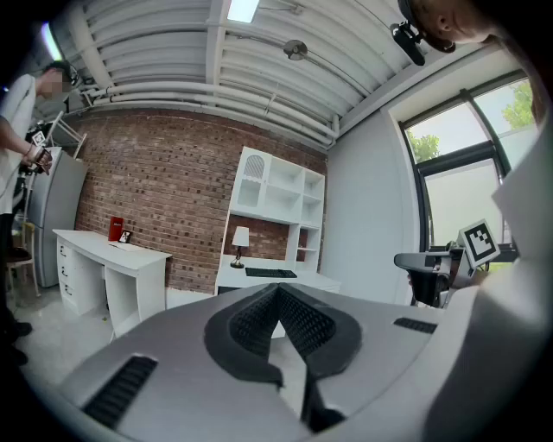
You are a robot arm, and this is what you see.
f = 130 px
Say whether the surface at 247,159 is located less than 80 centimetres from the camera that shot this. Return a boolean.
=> false
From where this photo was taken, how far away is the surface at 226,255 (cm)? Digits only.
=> 126.7
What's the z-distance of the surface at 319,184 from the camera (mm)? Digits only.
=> 1568
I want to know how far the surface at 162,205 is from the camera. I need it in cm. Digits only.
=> 112.1
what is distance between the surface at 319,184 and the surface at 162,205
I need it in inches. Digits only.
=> 72.2
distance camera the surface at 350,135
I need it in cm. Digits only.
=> 156.2
